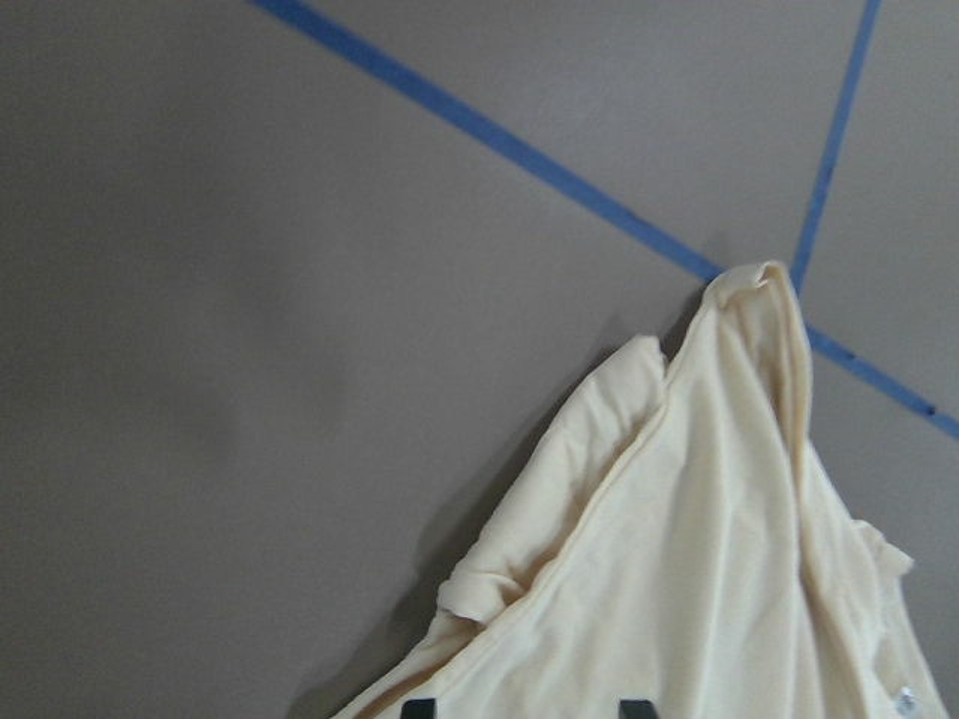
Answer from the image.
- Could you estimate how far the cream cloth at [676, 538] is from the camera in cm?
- Roughly 28.5 cm.
